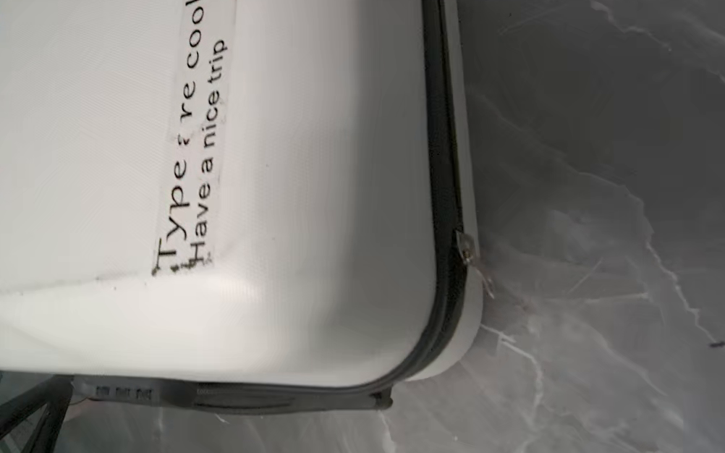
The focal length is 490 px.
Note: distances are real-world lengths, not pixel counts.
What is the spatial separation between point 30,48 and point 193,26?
14.7 centimetres

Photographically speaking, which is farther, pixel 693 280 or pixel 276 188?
pixel 693 280

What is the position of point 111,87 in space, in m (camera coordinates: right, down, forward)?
(-0.114, -0.059, 0.204)

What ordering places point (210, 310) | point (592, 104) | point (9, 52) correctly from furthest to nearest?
point (592, 104) > point (9, 52) > point (210, 310)

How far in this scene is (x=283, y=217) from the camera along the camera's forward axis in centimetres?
14.9

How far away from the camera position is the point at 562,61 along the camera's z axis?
359 millimetres

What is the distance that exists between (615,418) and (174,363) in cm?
23.4

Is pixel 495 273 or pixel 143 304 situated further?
pixel 495 273

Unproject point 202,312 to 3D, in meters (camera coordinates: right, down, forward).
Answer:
(-0.051, 0.026, 0.149)

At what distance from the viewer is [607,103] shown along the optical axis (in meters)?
0.337

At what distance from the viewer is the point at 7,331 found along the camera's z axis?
0.703 feet

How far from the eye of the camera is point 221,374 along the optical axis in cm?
16.8

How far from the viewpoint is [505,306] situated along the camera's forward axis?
324 mm

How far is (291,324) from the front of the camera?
0.149m

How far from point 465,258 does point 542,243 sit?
4.51 inches

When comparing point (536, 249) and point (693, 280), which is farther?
point (536, 249)

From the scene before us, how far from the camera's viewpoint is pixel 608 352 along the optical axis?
29.5cm

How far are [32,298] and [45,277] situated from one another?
0.014 m

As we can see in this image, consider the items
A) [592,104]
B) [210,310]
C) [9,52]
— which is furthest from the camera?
[592,104]

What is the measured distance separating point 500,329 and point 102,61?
268 millimetres

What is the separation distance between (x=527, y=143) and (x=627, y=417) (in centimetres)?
16.4

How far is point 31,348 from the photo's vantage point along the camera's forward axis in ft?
0.697

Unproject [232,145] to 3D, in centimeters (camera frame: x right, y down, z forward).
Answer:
(-4.4, -2.5, 15.7)
